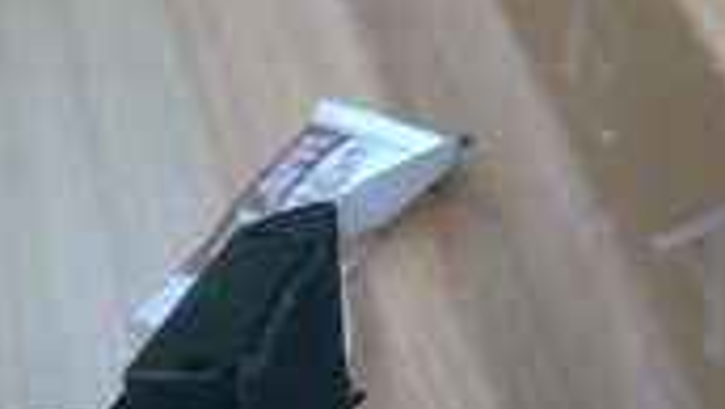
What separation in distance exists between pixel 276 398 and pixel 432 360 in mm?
115

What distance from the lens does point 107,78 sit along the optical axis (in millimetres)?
238

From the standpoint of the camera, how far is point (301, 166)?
7.95 inches

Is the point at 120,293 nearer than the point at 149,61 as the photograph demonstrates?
Yes

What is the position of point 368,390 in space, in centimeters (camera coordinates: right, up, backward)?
(0.2, -3.7, -18.6)

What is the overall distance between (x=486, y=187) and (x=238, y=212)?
0.180 feet

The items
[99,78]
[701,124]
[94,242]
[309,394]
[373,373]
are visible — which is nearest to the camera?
[309,394]

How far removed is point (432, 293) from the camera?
0.642 ft

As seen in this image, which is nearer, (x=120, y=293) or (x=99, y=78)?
(x=120, y=293)

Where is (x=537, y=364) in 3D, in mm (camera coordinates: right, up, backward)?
(36, -33, -184)

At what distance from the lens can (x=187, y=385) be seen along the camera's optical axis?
0.225 feet

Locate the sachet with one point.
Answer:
(314, 187)

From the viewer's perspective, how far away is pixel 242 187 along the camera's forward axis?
0.216 metres

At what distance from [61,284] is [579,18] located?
12.3 centimetres

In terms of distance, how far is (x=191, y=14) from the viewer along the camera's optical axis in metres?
0.247

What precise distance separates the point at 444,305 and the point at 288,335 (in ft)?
0.386

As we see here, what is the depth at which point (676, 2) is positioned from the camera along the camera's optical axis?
0.453 ft

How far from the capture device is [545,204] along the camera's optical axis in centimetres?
20.4
